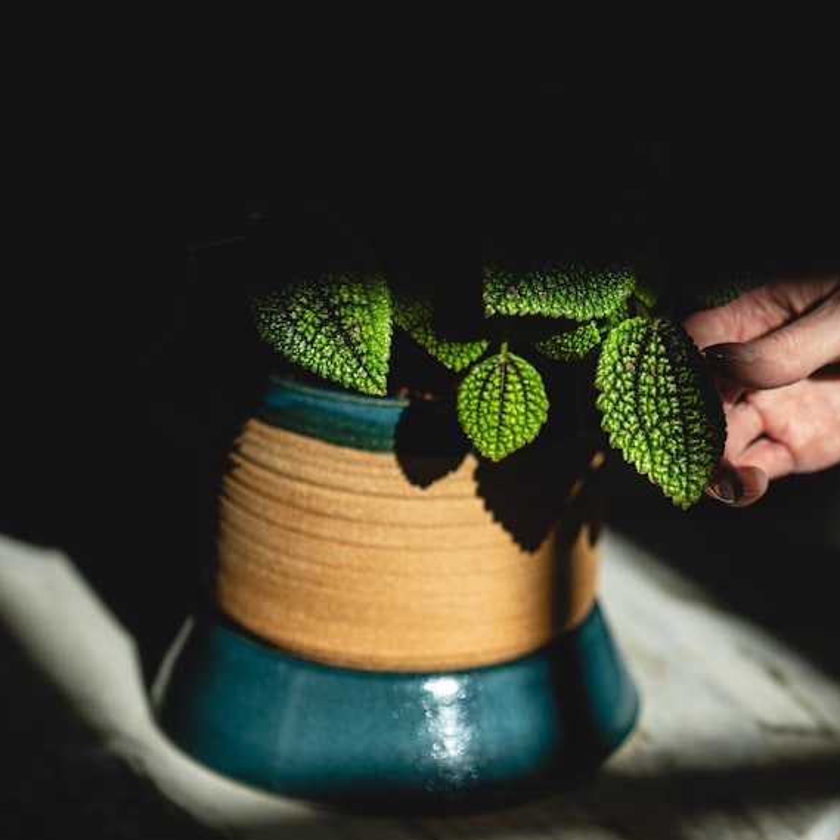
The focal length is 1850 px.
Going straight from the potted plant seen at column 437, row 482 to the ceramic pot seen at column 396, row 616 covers 0.05 m.
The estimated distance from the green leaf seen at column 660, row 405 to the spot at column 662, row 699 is 0.23 m.
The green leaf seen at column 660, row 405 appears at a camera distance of 0.59 m.
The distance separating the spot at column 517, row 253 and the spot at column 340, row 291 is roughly 0.06 m.
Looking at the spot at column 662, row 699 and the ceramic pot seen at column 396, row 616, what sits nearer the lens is the ceramic pot seen at column 396, row 616.
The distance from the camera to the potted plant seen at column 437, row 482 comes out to 0.64 m.
